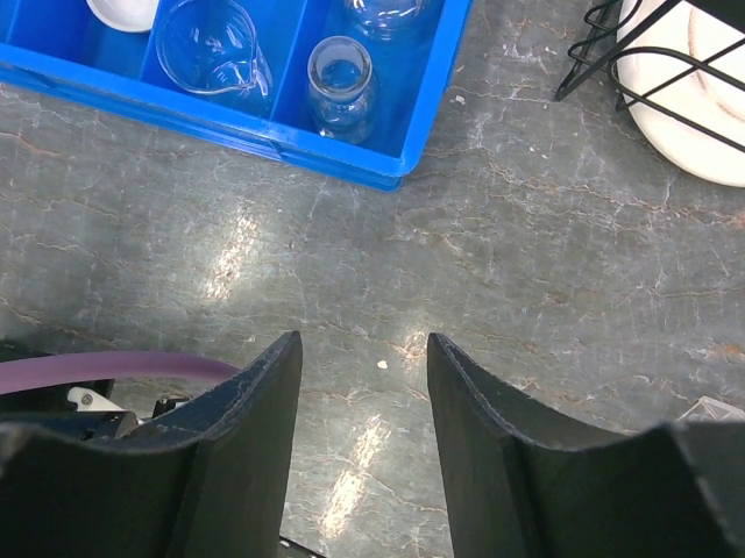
[request] how much distance between gripper fingers and the white round dish seen at (702, 98)
Answer in a sentence.
[reply] The white round dish seen at (702, 98) is located 28.7 centimetres from the end effector's fingertips.
[request] From fingertips to the blue tray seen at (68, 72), what's the distance? Answer in a sentence.
[reply] The distance from the fingertips to the blue tray is 23.3 centimetres.
